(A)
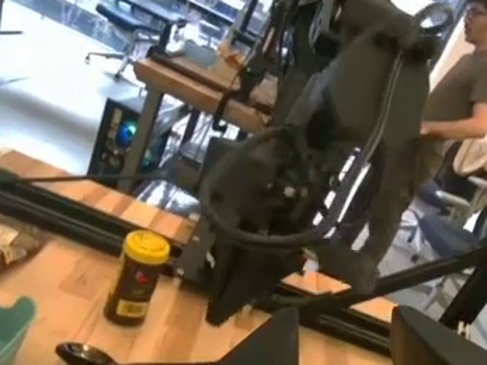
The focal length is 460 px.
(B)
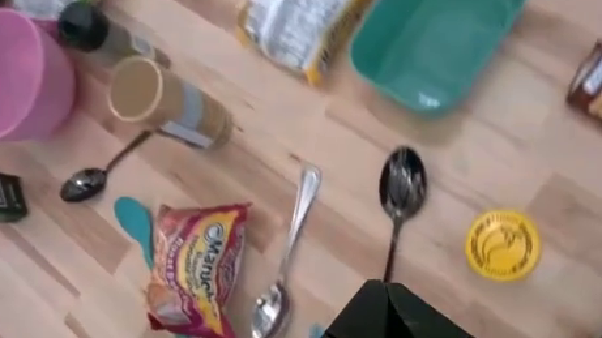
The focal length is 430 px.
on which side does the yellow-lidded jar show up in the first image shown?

left

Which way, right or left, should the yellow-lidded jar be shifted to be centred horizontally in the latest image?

left

